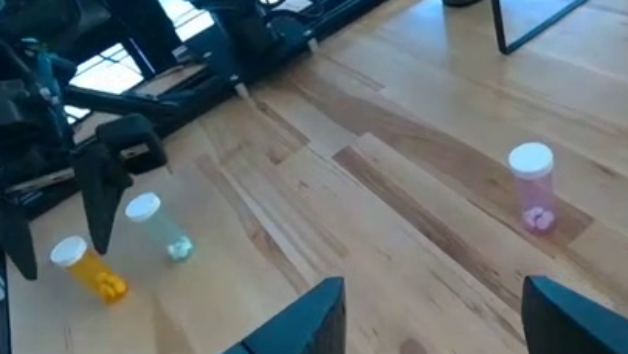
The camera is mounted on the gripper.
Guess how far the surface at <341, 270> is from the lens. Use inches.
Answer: 14.7 inches
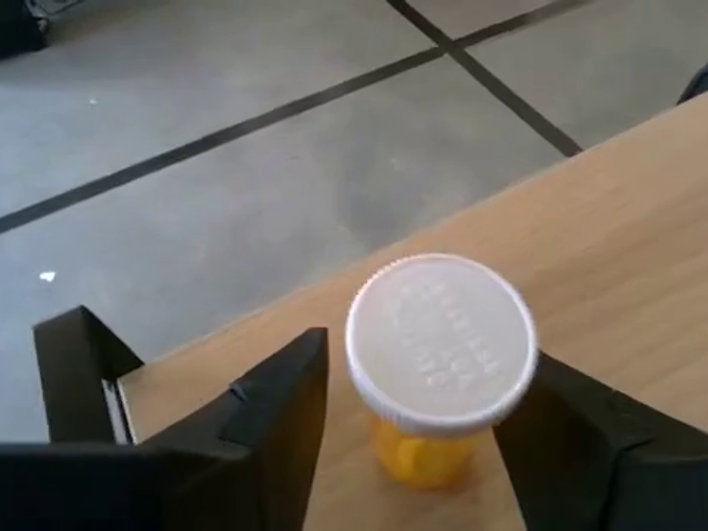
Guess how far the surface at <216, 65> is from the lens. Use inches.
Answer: 76.6 inches
